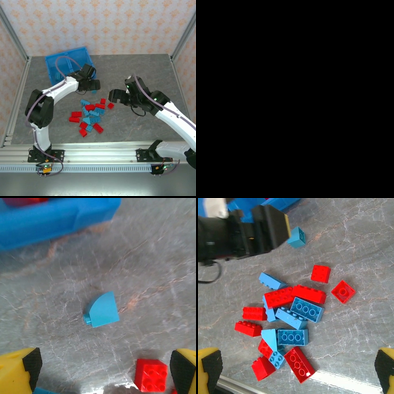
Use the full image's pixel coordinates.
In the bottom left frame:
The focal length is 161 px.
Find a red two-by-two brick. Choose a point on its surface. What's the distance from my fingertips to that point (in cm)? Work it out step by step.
Where the fingertips would meet: pixel (106, 355), depth: about 9.4 cm
Red two-by-two brick: pixel (151, 374), depth: about 18.6 cm
Forward = object depth - fingertip depth = 18.6 - 9.4 = 9.2 cm
Right of the fingertips: about 5.4 cm
Down from the fingertips: about 5.7 cm
Straight-line distance = sqrt(forward^2 + right^2 + down^2) = sqrt(9.2^2 + 5.4^2 + 5.7^2) = 12.1 cm
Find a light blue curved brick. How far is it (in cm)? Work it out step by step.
Location: (102, 310)
Edge pixels: (96, 298), (103, 325)
Span in the image = sqrt((103 - 96)^2 + (325 - 298)^2) = 28 px
True span: about 2.8 cm
Depth = focal length * true span / span in the image = 161 * 2.8 / 28 = 16.1 cm
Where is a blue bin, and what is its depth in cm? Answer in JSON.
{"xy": [36, 222], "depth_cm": 12.7}
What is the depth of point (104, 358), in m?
0.192
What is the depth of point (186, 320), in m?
0.221
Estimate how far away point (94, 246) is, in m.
0.192
